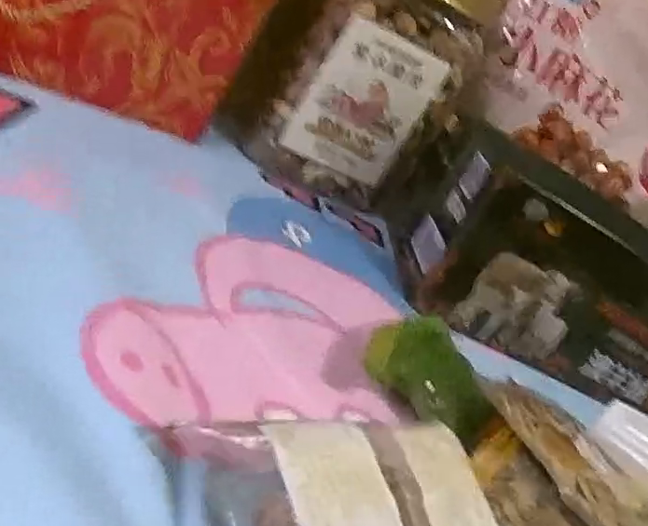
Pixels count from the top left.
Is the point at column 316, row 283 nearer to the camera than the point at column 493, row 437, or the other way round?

point at column 493, row 437

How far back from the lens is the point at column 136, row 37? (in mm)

348

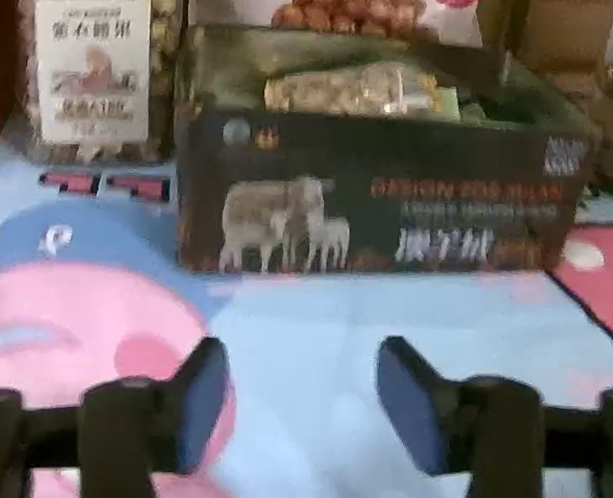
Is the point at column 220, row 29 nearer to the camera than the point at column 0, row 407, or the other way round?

point at column 0, row 407

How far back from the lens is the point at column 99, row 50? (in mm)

311

